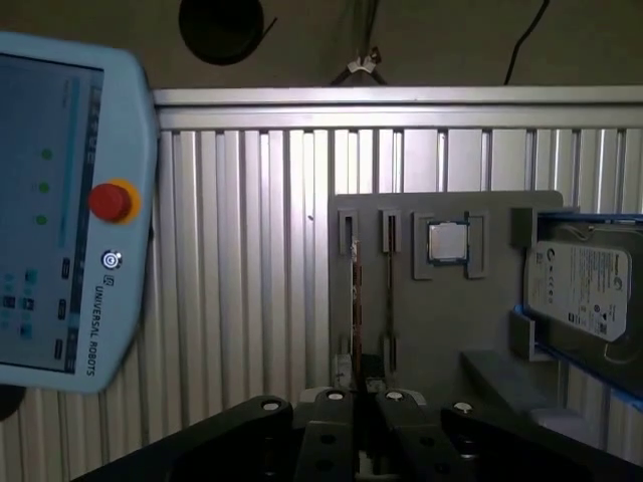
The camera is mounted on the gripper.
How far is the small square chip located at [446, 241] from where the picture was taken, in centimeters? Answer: Somewhere near 34.0 cm.
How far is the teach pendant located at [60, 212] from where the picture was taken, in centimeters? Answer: Somewhere near 33.1 cm.
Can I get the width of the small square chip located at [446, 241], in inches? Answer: Best guess: 1.3 in.
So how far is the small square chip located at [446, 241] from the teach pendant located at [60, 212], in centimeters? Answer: It comes to 32.8 cm.
